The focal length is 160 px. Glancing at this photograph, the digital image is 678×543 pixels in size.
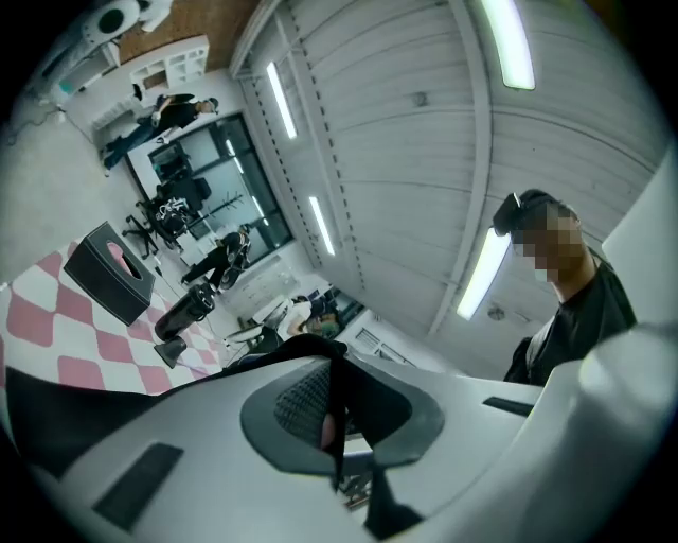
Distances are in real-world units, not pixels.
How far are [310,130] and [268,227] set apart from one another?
273.8cm

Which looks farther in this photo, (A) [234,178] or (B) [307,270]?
(B) [307,270]

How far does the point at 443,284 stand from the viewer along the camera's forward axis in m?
2.081

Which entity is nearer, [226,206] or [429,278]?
[429,278]

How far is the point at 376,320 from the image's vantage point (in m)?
4.737

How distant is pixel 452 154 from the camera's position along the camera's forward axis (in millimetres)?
1085

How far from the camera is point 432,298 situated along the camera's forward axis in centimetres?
240.1

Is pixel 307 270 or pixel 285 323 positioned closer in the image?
pixel 285 323

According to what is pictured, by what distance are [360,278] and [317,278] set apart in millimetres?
1912

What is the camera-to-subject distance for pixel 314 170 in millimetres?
2634

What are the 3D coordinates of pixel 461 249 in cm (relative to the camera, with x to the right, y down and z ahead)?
(132.2, -25.9, 145.3)

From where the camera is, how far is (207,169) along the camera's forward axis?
2523 mm

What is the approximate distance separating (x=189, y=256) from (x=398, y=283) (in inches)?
165.26

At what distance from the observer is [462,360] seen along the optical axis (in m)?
2.556

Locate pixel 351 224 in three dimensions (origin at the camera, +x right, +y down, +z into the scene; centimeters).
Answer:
(25.9, -91.4, 286.8)

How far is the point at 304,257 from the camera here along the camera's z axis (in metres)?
4.803

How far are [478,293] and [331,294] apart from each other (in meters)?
4.340

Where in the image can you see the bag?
(285, 356)
